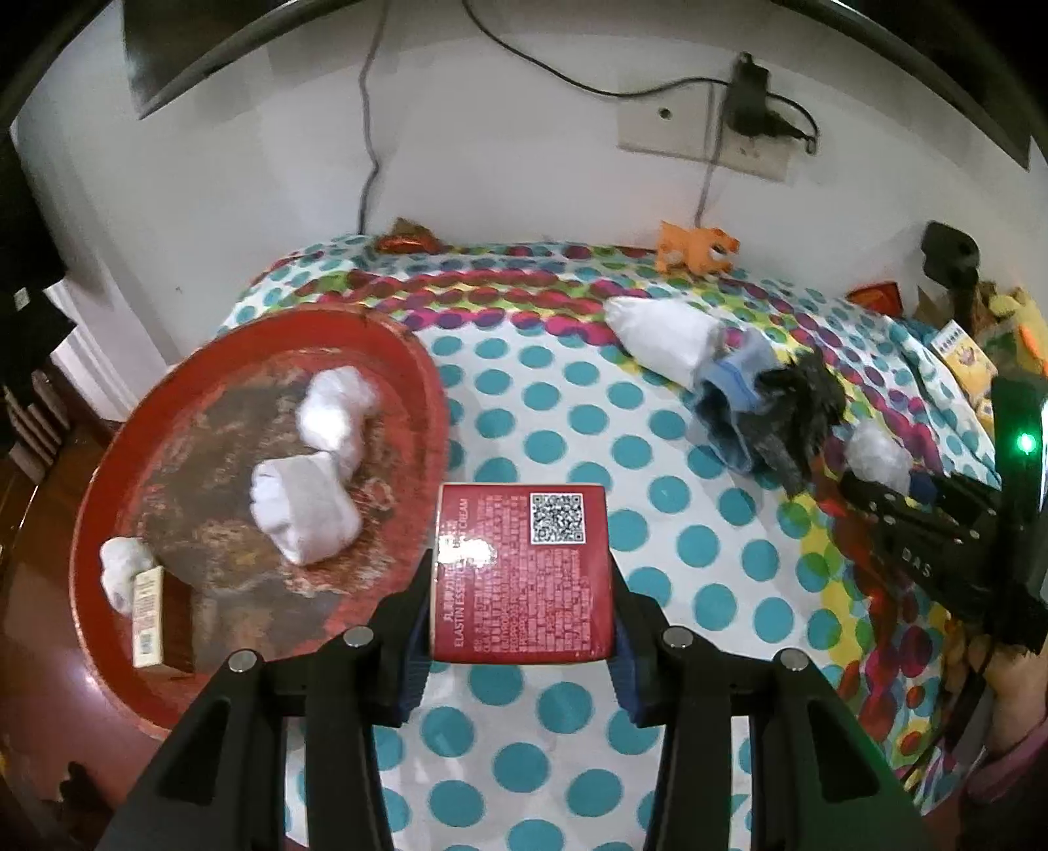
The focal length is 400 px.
Query: Suppose the red box at (524, 570) doesn't move. Would the red tray at (433, 393) have to travel farther from the camera or closer to the camera to reach it?
Result: closer
Query: Would the robot find the red box at (524, 570) narrow enough for its fingers, which open to 2.6 cm? Reply YES or NO.
Result: NO
